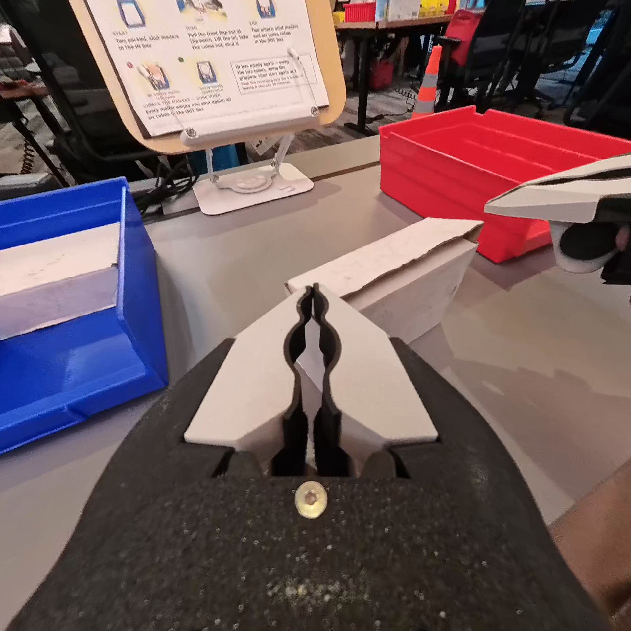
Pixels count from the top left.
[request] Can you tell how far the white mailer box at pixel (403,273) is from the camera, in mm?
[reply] 191 millimeters
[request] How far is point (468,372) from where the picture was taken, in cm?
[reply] 25.3 centimeters
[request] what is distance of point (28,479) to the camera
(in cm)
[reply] 21.2 centimeters
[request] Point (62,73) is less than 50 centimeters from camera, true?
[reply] no
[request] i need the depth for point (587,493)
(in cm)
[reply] 18.8 centimeters
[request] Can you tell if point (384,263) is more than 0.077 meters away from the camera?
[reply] yes
